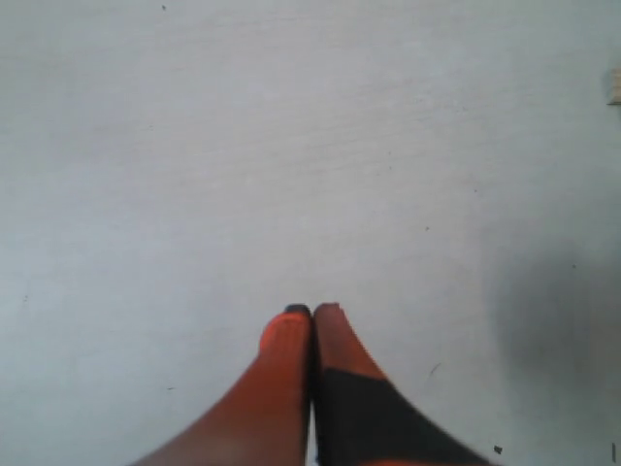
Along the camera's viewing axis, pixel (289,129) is 25 centimetres out.
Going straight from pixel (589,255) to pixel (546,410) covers 8 centimetres.
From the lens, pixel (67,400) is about 23 centimetres away.
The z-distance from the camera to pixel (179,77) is 26 centimetres.
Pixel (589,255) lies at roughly 24 centimetres from the camera.
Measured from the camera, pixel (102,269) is 24 centimetres away.
